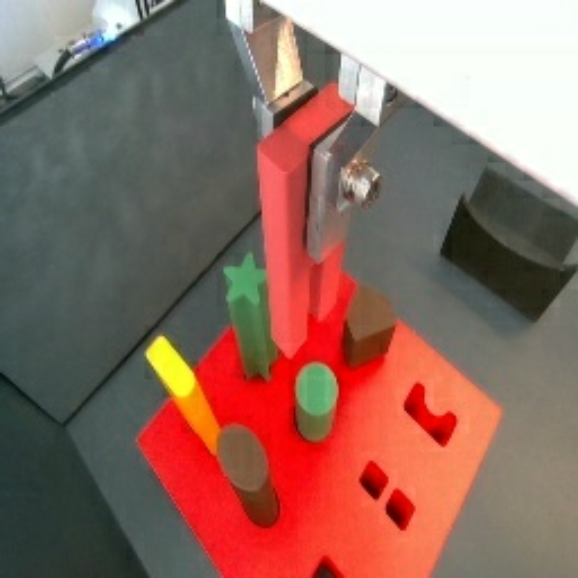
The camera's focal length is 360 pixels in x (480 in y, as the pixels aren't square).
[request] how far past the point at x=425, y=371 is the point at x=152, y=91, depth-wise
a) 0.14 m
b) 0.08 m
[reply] b)
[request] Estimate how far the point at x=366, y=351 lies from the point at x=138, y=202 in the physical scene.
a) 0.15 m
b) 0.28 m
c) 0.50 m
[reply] b)
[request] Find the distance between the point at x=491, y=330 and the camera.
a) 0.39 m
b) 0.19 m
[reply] a)
